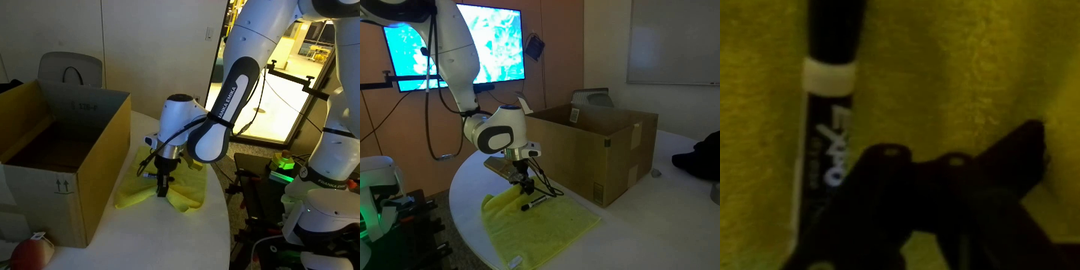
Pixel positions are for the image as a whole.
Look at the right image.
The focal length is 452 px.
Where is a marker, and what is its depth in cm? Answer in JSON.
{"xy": [828, 114], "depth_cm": 14.7}
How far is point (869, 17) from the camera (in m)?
0.14
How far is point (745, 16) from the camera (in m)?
0.14
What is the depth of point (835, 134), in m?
0.15
